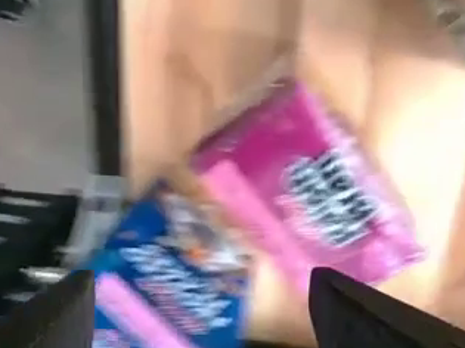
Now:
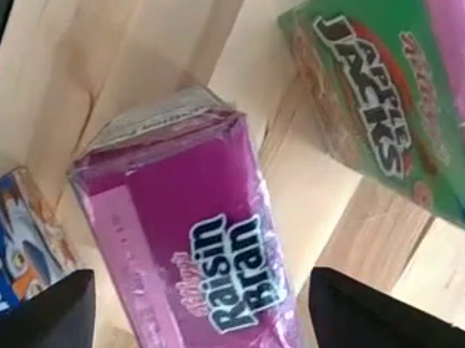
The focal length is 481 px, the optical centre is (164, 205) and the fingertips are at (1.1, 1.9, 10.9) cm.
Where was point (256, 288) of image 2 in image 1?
[353, 205]
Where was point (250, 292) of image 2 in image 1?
[349, 210]
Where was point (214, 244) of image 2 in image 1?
[309, 181]
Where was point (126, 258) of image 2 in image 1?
[245, 212]
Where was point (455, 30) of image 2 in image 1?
out of view
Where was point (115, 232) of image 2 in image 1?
[230, 195]
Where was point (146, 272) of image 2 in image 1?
[262, 218]
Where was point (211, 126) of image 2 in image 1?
[278, 95]
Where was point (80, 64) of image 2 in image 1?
[188, 67]
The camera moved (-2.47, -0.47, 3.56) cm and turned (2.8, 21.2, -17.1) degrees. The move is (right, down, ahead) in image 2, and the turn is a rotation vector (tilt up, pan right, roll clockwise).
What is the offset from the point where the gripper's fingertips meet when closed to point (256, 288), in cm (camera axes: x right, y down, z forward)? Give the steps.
In image 1: (353, 205)
Lens distortion: small
Corrected for the turn = (353, 205) rotated by (-2.8, -21.2, 17.1) degrees = (158, 254)
Parallax in x = 158 - 256 = -98 px
Pixels from centre = 158 - 164 = -6 px
Depth = (focal length × move right - pixels from centre × move ahead) / parallax = (481 × (-2.47) - (-6) × 3.56) / (-98) = (-1188.07 - (-21.36)) / (-98) = -1166.71 / (-98) = 11.9 cm
Right of the camera = (x - centre x) × depth / focal length = (256 - 164) × 11.9 / 481 = 2.3 cm
Down from the camera = (y - centre y) × depth / focal length = (288 - 205) × 11.9 / 481 = 2.1 cm
From the fingertips = (right, down, depth) - fingertips = (2.3, 2.1, 11.9) - (1.1, 1.9, 10.9) = (1.2, 0.2, 1.0) cm
Between the fingers? maybe
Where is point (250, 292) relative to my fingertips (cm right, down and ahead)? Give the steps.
In image 1: (349, 210)
Lens distortion: small
Corrected for the turn = (349, 210) rotated by (-2.8, -21.2, 17.1) degrees = (153, 258)
Parallax in x = 153 - 250 = -97 px
Pixels from centre = 153 - 164 = -11 px
Depth = (focal length × move right - pixels from centre × move ahead) / parallax = (481 × (-2.47) - (-11) × 3.56) / (-97) = (-1188.07 - (-39.16)) / (-97) = -1148.91 / (-97) = 11.8 cm
Right of the camera = (x - centre x) × depth / focal length = (250 - 164) × 11.8 / 481 = 2.1 cm
Down from the camera = (y - centre y) × depth / focal length = (292 - 205) × 11.8 / 481 = 2.1 cm
From the fingertips = (right, down, depth) - fingertips = (2.1, 2.1, 11.8) - (1.1, 1.9, 10.9) = (1.0, 0.2, 0.9) cm
Between the fingers? maybe
